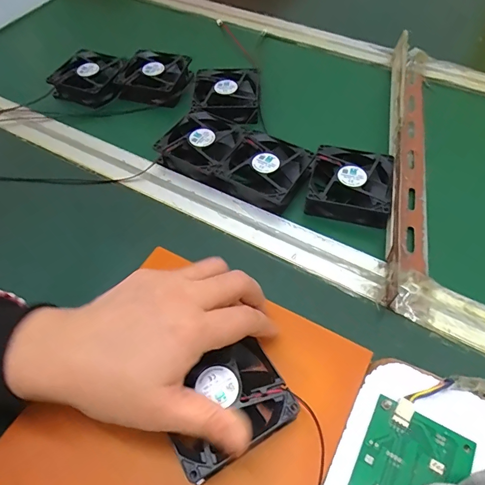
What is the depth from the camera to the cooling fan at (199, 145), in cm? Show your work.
Edges: (171, 169), (221, 118)
Physical size parallel to the image plane ≈ 8.1 cm
Apparent size = √((221 − 171)² + (169 − 118)²) = 71 px
Focal length ≈ 390 px
Depth = focal length × physical size / apparent size = 390 × 8.1 / 71 = 44.5 cm
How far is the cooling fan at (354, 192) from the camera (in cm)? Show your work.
Edges: (309, 179), (391, 193)
Physical size parallel to the image plane ≈ 8.7 cm
Apparent size = √((391 − 309)² + (193 − 179)²) = 83 px
Depth = focal length × physical size / apparent size = 390 × 8.7 / 83 = 40.9 cm
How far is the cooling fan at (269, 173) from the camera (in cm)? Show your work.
Edges: (226, 159), (298, 189)
Physical size parallel to the image plane ≈ 8.4 cm
Apparent size = √((298 − 226)² + (189 − 159)²) = 78 px
Depth = focal length × physical size / apparent size = 390 × 8.4 / 78 = 42.0 cm
